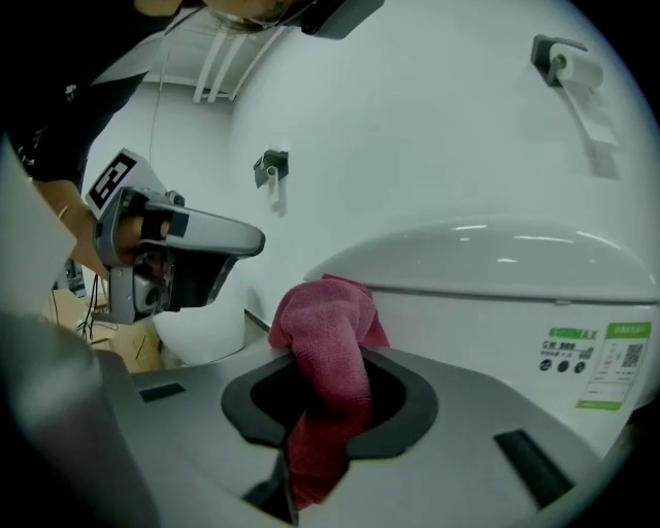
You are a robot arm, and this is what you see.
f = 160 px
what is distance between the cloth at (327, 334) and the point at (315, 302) 23 mm
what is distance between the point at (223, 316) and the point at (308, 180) 917 mm
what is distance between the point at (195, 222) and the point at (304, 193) 568 mm
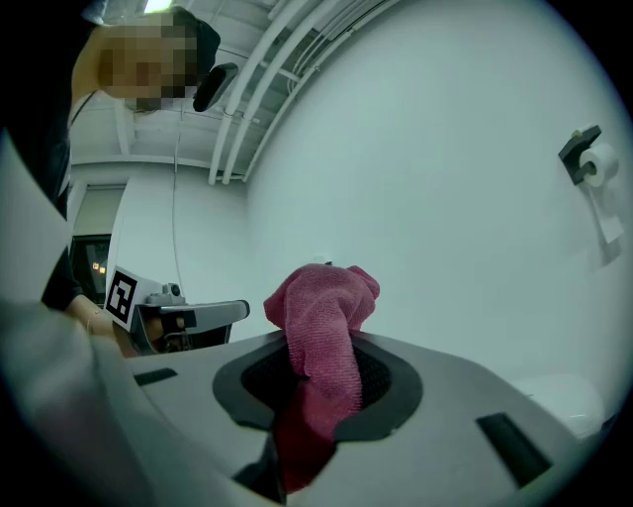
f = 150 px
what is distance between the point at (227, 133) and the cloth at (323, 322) 2006 mm
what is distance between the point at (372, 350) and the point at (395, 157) 626 mm
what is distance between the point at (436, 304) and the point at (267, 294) 1247 mm
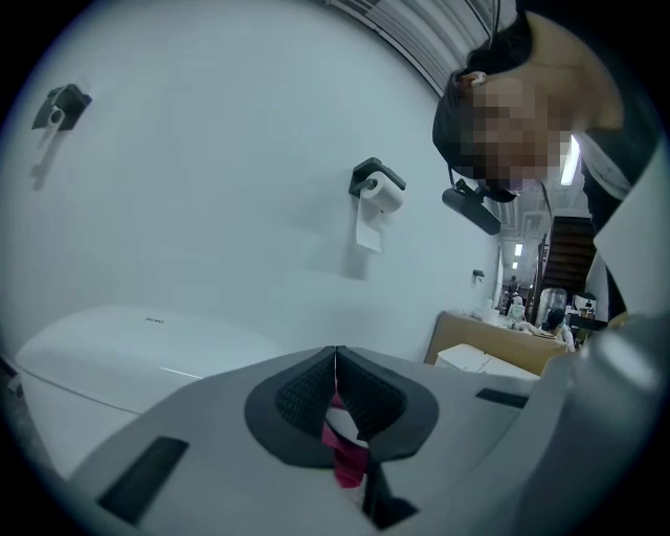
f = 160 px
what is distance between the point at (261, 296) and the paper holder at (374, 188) 417 mm
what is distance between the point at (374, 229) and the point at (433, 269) 532 mm
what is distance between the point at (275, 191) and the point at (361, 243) 282 mm
